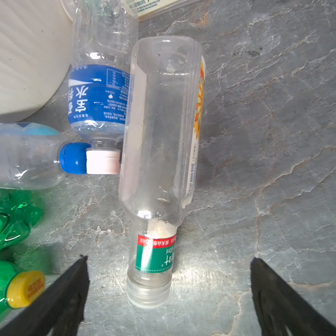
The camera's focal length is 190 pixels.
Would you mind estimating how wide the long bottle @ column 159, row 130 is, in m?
Looks like 0.060 m.
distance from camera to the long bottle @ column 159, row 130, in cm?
Roughly 14.4 cm from the viewpoint.
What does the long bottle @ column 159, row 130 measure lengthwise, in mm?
205 mm or so.
